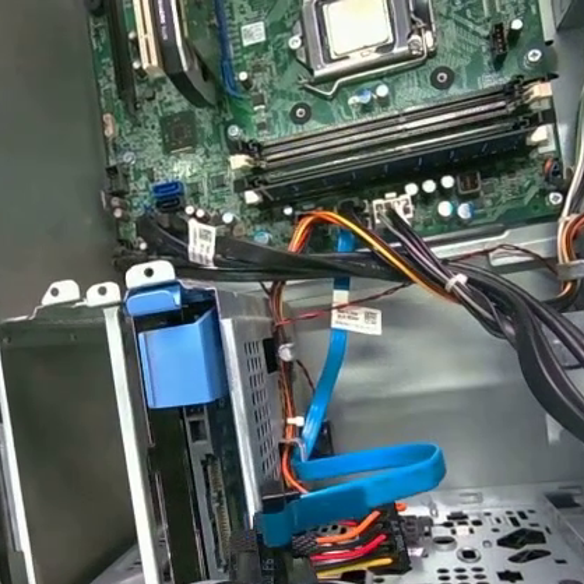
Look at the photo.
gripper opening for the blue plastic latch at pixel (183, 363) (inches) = 1.1
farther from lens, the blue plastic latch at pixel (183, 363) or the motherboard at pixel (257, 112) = motherboard
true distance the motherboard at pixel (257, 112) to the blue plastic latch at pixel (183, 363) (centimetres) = 19.3
